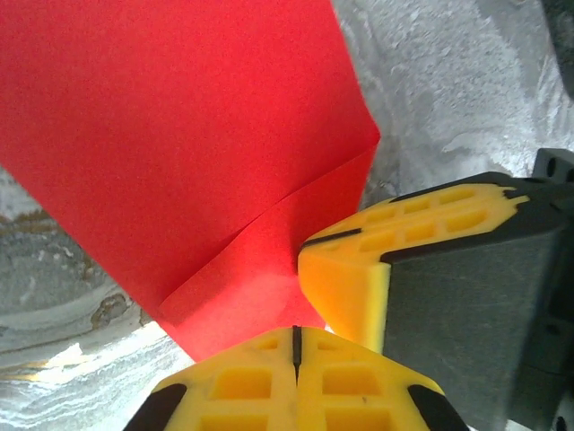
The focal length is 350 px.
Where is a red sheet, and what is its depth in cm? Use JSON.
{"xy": [192, 136], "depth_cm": 9.2}
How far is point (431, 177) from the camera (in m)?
0.152
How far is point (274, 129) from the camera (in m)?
0.105
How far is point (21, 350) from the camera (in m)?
0.083
